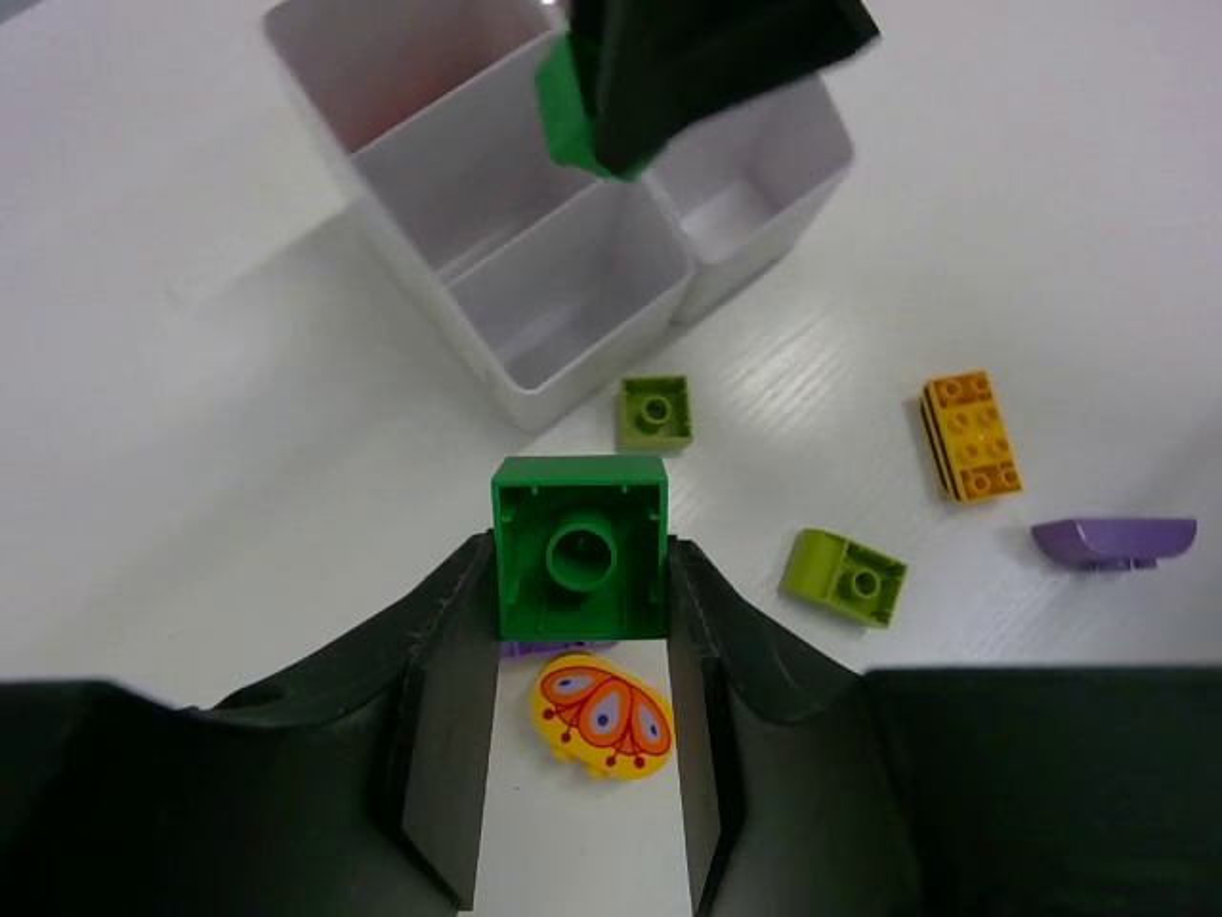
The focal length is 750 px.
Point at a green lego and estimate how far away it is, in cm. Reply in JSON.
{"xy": [833, 572], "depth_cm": 34.3}
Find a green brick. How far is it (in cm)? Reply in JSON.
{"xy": [655, 411], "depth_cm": 36.1}
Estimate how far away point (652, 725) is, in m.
0.311
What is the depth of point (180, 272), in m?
0.364
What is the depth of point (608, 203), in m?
0.310
